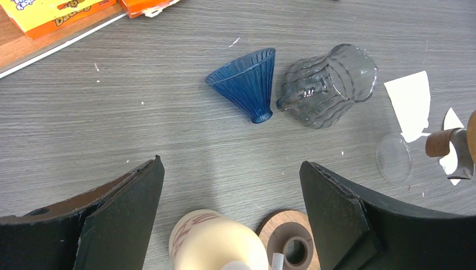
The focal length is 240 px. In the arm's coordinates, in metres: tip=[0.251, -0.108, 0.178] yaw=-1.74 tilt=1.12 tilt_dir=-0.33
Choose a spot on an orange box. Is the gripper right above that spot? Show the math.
Orange box: pixel (72, 17)
Going straight down, the gripper lands at: (191, 178)
Offset right in the image ~ -0.145 m
Offset up in the image ~ 0.171 m
Image right, in the arm's axes = (cos(yaw), sin(yaw)) = (cos(-1.74), sin(-1.74)) = (-0.168, -0.986)
Image up, in the arm's axes = (-sin(yaw), cos(yaw)) = (0.986, -0.168)
Move = offset right * image right + offset up * image up = -0.145 * (-0.168, -0.986) + 0.171 * (0.986, -0.168) = (0.193, 0.114) m
New position = tip + move = (0.251, -0.108) + (0.193, 0.114) = (0.444, 0.006) m
Length of the move = sqrt(0.193**2 + 0.114**2) = 0.224 m
Lined up (within 0.02 m)? 0.224 >= 0.02, so no
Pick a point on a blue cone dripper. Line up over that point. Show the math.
Blue cone dripper: pixel (242, 80)
Going straight down, the gripper lands at: (191, 178)
Offset right in the image ~ 0.043 m
Offset up in the image ~ 0.110 m
Image right, in the arm's axes = (cos(yaw), sin(yaw)) = (cos(-1.74), sin(-1.74)) = (-0.168, -0.986)
Image up, in the arm's axes = (-sin(yaw), cos(yaw)) = (0.986, -0.168)
Move = offset right * image right + offset up * image up = 0.043 * (-0.168, -0.986) + 0.110 * (0.986, -0.168) = (0.101, -0.061) m
New position = tip + move = (0.251, -0.108) + (0.101, -0.061) = (0.352, -0.169) m
Length of the move = sqrt(0.101**2 + (-0.061)**2) = 0.118 m
Already lined up (within 0.02 m)? 0.118 >= 0.02, so no
